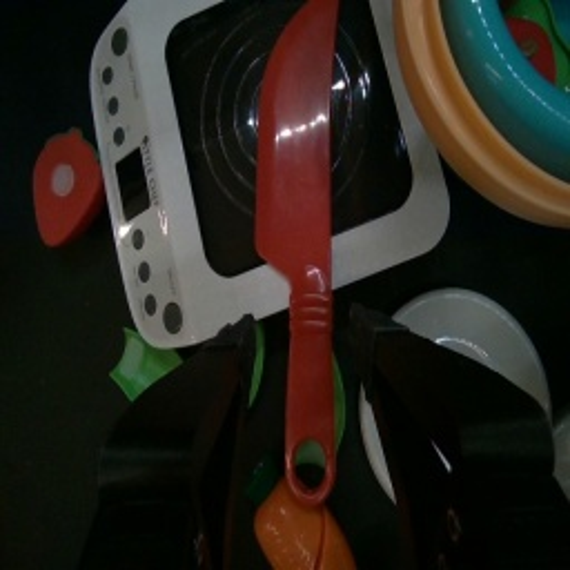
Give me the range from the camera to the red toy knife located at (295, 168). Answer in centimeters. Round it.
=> The depth is 18cm.
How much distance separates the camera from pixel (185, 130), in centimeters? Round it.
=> 21cm, roughly.
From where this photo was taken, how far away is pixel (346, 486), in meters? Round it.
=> 0.20m.
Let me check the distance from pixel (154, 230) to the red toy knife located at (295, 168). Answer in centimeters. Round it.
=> Estimated: 9cm.
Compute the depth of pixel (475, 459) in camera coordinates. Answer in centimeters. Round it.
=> Looks like 7cm.
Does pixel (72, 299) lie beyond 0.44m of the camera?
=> Nope
